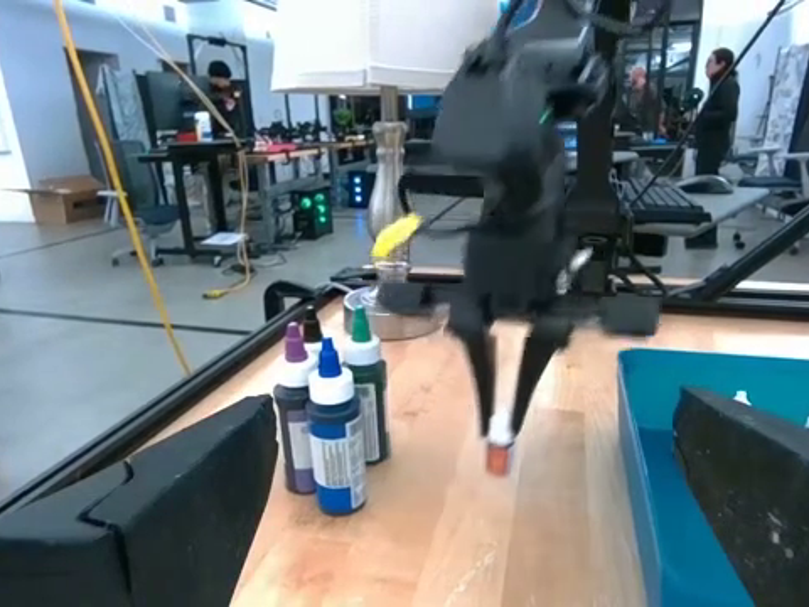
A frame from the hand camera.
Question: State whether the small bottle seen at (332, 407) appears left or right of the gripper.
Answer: Looks like left.

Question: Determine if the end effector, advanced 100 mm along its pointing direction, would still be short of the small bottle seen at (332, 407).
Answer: Yes.

